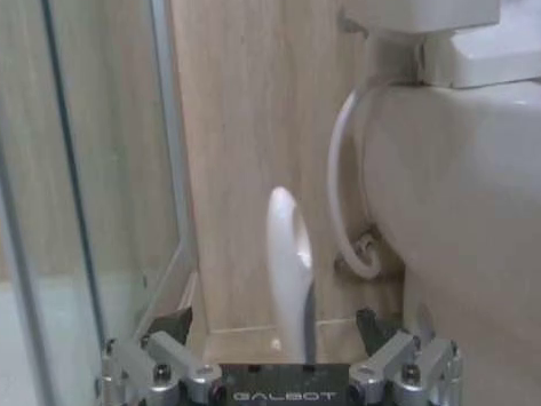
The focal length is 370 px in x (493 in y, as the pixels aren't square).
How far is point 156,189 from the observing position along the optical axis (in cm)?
71.2

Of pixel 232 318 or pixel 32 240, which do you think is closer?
pixel 32 240

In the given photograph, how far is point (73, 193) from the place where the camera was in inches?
15.44

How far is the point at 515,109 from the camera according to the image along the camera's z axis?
0.317 meters

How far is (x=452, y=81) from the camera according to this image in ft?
1.325

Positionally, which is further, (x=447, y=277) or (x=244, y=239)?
(x=244, y=239)

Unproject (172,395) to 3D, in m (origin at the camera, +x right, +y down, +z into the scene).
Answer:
(-0.035, 0.050, 0.128)

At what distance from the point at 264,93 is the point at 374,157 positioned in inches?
10.20

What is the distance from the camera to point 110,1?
21.77 inches

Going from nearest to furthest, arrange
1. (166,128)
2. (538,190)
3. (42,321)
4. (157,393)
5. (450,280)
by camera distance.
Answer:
1. (157,393)
2. (538,190)
3. (42,321)
4. (450,280)
5. (166,128)

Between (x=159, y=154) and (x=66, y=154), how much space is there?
33.8 centimetres

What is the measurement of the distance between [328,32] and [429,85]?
319 millimetres

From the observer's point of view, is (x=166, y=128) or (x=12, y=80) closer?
(x=12, y=80)

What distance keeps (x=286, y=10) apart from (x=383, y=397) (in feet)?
2.236

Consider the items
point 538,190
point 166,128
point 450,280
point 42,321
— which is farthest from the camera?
point 166,128

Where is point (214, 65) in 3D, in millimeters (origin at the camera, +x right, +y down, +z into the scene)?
(-116, -210, 746)

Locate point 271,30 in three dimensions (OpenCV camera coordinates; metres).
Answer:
(0.000, -0.258, 0.731)

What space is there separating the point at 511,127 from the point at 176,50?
2.018ft

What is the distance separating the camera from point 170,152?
741 millimetres

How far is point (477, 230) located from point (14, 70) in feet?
1.544

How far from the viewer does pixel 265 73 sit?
2.431ft

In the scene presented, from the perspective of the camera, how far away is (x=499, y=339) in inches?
18.41

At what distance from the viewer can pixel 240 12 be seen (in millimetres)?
730
